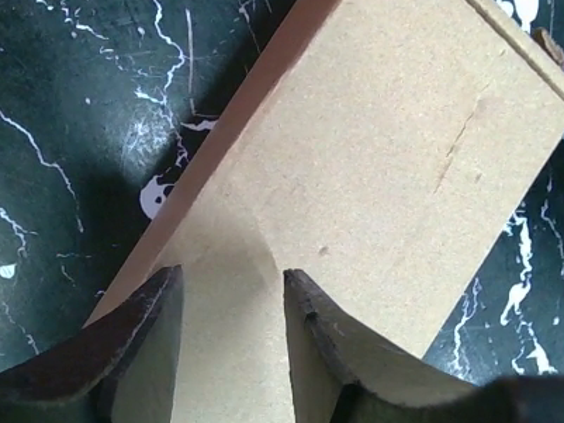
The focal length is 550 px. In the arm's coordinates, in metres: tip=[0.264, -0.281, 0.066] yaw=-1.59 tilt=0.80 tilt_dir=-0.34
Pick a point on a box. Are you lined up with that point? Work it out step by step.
Box: at (379, 146)
Spot straight below the gripper: (223, 276)
Error right in the image ≈ 0.046 m
Error up in the image ≈ 0.038 m
Image right, in the arm's axes = (cos(yaw), sin(yaw)) = (cos(-1.59), sin(-1.59)) = (-0.019, -1.000)
Image up, in the arm's axes = (-sin(yaw), cos(yaw)) = (1.000, -0.019)
Move = error right * image right + error up * image up = 0.046 * (-0.019, -1.000) + 0.038 * (1.000, -0.019) = (0.037, -0.047) m
Target = tip + move = (0.264, -0.281) + (0.037, -0.047) = (0.301, -0.328) m
Distance to move = sqrt(0.037^2 + (-0.047)^2) = 0.060 m
Lined up (within 0.02 m)? 0.060 >= 0.02, so no
